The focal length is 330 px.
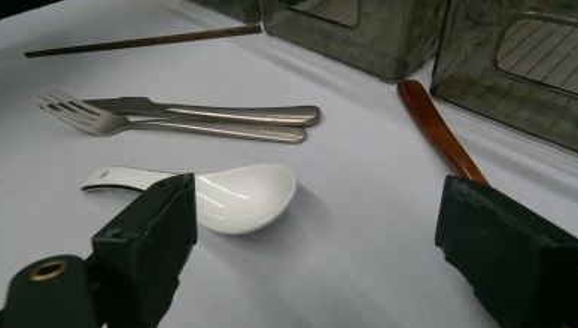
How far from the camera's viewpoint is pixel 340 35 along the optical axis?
0.775 ft

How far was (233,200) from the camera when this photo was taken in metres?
0.152

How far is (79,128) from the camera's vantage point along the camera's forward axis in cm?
23.5

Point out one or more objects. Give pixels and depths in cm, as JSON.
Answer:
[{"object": "white spoon", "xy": [237, 196], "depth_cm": 15.4}]

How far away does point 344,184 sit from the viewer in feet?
0.559

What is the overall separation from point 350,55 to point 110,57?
0.235m

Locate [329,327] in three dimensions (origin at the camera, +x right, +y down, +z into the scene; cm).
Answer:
(1.6, 6.2, 12.3)

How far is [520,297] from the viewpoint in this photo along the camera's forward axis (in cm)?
6.6

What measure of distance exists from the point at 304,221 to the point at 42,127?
22.2 cm

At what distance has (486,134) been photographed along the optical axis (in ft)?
0.600

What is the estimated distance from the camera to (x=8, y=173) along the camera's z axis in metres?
0.211

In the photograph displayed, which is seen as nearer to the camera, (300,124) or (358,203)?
(358,203)

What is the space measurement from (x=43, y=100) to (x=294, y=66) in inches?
8.47

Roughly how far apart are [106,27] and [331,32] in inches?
11.15

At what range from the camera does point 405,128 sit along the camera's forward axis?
19.3 centimetres

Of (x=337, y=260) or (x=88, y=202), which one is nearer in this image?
(x=337, y=260)

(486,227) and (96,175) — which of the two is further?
(96,175)

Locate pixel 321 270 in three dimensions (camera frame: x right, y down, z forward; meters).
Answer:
(0.014, 0.046, 0.140)
